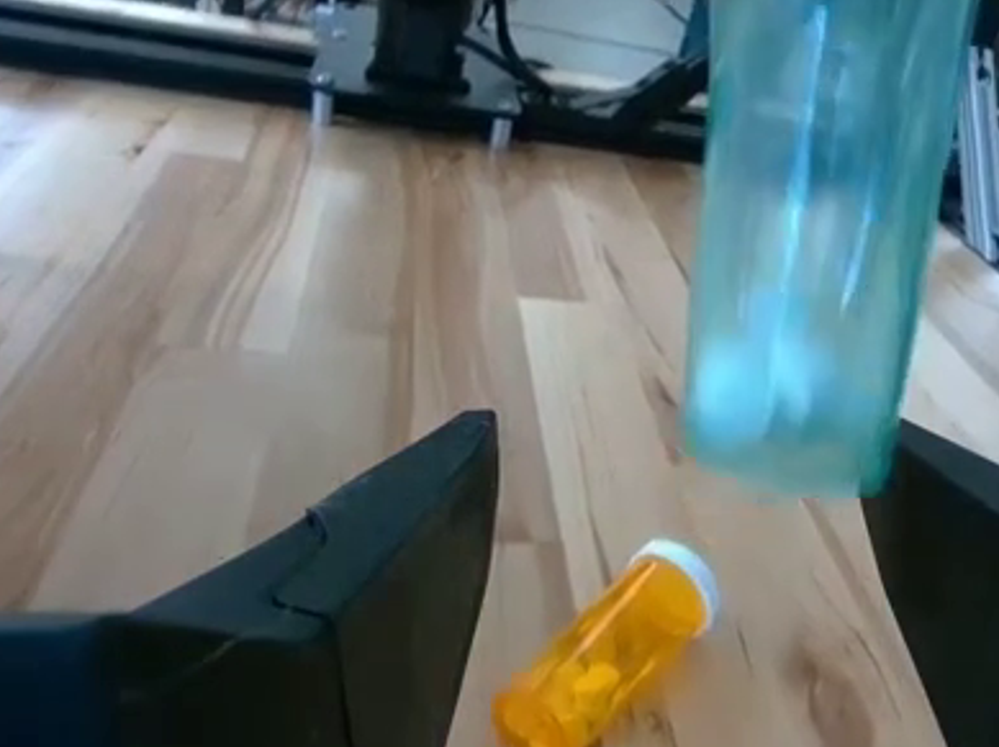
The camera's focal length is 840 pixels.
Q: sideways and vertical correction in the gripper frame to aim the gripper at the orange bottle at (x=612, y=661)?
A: Left: 1.2 cm, down: 9.6 cm
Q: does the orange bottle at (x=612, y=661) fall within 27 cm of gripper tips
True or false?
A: True
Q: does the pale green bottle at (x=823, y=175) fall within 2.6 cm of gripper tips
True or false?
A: False
